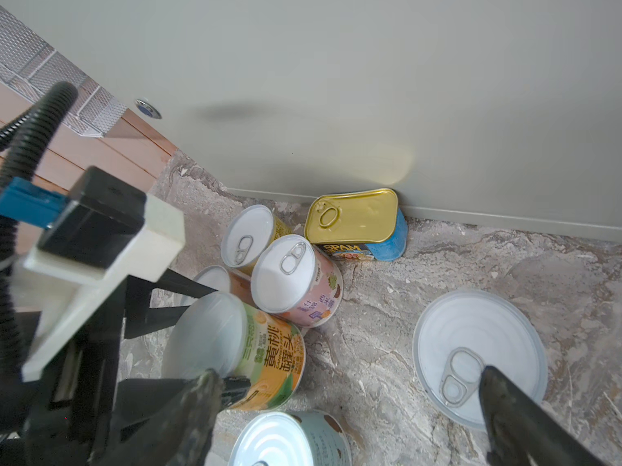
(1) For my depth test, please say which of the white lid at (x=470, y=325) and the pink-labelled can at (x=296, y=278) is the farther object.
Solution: The more distant is the pink-labelled can.
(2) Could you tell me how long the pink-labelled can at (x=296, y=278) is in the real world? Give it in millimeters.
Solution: 93 mm or so.
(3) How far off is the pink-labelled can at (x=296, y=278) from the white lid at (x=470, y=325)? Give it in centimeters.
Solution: It's about 15.1 cm.
